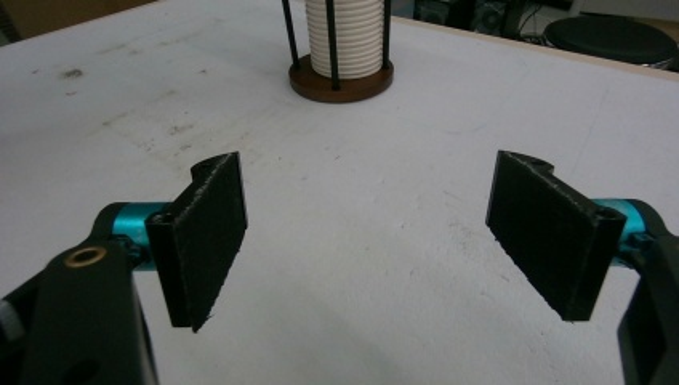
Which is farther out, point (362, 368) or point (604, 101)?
point (604, 101)

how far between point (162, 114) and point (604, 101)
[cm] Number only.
40.2

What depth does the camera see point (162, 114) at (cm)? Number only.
32.6

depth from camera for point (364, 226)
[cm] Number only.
21.7

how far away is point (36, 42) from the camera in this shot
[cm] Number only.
48.2

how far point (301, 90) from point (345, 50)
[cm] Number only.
5.5

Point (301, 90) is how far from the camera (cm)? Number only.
33.2

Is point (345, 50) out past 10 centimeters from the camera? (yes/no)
yes

